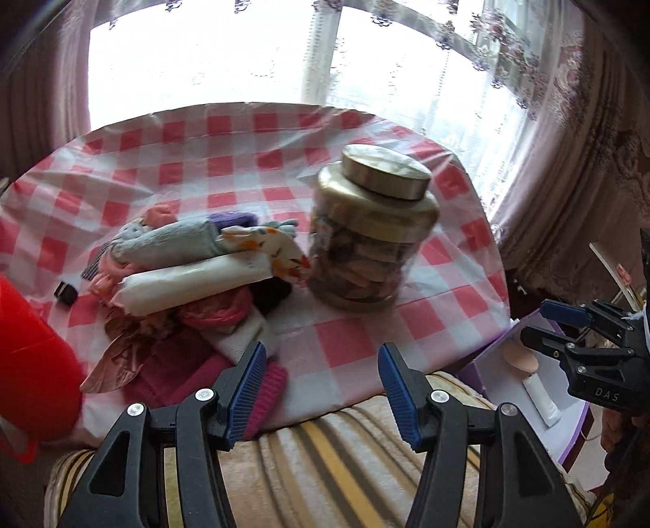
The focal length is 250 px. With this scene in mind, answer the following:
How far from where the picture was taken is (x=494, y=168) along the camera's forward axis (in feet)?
3.026

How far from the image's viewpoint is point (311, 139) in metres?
0.534

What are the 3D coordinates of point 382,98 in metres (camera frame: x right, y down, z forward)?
(0.198, -0.585, 0.634)

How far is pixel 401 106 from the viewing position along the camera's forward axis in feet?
2.162

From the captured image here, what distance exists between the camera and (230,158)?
0.490 metres

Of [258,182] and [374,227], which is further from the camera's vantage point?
[258,182]

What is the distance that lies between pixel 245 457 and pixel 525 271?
1.972m

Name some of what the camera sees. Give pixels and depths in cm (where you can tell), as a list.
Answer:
- single red-and-white checked tablecloth (365,332): 28.2 cm
- brass-coloured lid (368,231): 21.9 cm
- white roll (540,400)

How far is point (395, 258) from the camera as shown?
25.9 centimetres

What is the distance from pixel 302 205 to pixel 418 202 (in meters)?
0.272

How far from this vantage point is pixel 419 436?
0.064 meters

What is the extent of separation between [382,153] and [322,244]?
0.118 meters

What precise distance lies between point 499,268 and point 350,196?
36.9cm

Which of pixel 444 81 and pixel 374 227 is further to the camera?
pixel 444 81

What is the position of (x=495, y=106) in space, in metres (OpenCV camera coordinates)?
(0.709, -0.706, 0.642)

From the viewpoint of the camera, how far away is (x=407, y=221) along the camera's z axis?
215 millimetres

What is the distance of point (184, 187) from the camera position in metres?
0.442
